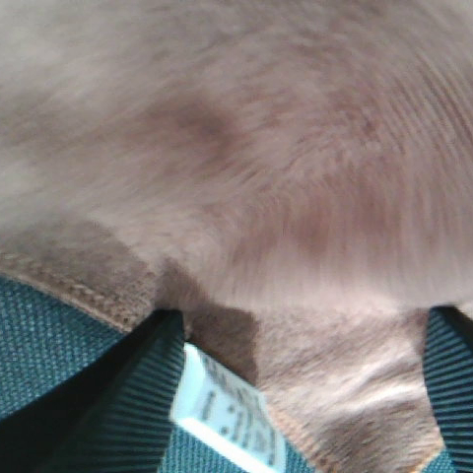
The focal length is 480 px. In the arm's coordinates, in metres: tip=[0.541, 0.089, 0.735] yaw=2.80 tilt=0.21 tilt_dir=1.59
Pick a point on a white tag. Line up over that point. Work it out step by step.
White tag: at (226, 414)
Spot straight below the gripper: (301, 334)
Error right in the picture ≈ -0.018 m
Error up in the picture ≈ -0.007 m
Picture right, in the arm's axes = (cos(yaw), sin(yaw)) = (cos(2.80), sin(2.80)) = (-0.942, 0.335)
Picture up, in the arm's axes = (-sin(yaw), cos(yaw)) = (-0.335, -0.942)
Move = error right × picture right + error up × picture up = -0.018 × (-0.942, 0.335) + (-0.007) × (-0.335, -0.942) = (0.019, 0.001) m
Goal = tip + move = (0.541, 0.089) + (0.019, 0.001) = (0.560, 0.090) m
Length of the move = √(0.019² + 0.001²) = 0.019 m
Already lined up (within 0.02 m)? 0.019 < 0.02, so yes
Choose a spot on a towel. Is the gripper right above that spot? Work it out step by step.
Towel: at (315, 178)
Spot straight below the gripper: (301, 334)
Error right in the picture ≈ 0.002 m
Error up in the picture ≈ 0.044 m
Picture right, in the arm's axes = (cos(yaw), sin(yaw)) = (cos(2.80), sin(2.80)) = (-0.942, 0.335)
Picture up, in the arm's axes = (-sin(yaw), cos(yaw)) = (-0.335, -0.942)
Move = error right × picture right + error up × picture up = 0.002 × (-0.942, 0.335) + 0.044 × (-0.335, -0.942) = (-0.017, -0.041) m
Goal = tip + move = (0.541, 0.089) + (-0.017, -0.041) = (0.524, 0.048) m
Length of the move = √((-0.017)² + (-0.041)²) = 0.044 m
Lined up (within 0.02 m)? 0.044 ≥ 0.02, so no
